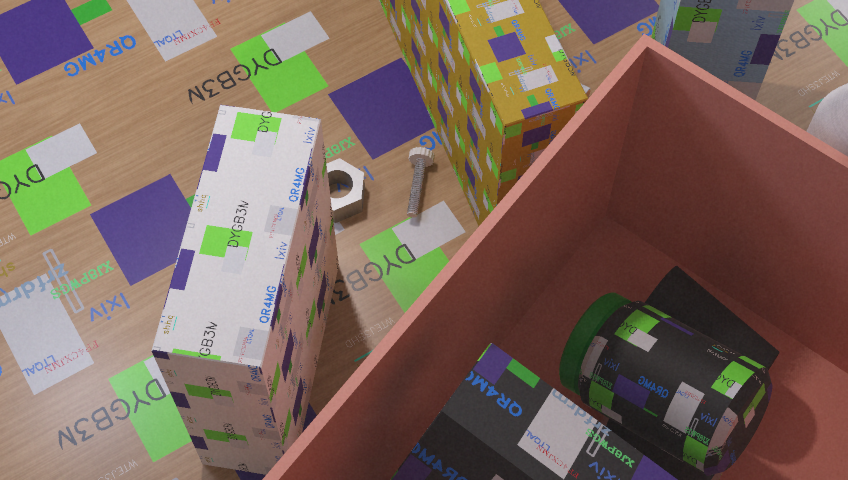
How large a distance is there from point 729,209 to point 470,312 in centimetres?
19.5

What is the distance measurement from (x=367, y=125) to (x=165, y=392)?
25.9 cm

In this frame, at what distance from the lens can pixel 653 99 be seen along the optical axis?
88.2 centimetres

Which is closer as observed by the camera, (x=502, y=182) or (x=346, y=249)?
(x=502, y=182)

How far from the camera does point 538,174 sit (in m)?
0.804

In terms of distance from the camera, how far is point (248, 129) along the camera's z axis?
2.748ft

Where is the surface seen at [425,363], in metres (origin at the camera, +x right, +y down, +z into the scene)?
(0.001, 0.074, 0.838)

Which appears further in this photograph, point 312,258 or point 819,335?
point 819,335

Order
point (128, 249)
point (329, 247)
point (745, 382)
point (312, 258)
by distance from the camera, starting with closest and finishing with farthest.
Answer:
point (745, 382), point (312, 258), point (329, 247), point (128, 249)

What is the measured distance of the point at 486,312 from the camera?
0.895m

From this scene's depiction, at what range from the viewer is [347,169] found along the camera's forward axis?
1.035 meters

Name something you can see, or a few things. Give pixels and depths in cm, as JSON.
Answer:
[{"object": "jar", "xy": [666, 382], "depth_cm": 84.6}, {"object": "bolt", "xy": [420, 164], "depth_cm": 104.5}]

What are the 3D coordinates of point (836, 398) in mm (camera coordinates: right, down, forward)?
(288, 111, 971)

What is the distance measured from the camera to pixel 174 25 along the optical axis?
111.9cm

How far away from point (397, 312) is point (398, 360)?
8.75 inches

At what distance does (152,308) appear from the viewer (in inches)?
39.58

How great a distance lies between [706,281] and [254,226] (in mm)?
368

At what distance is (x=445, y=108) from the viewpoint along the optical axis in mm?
1015
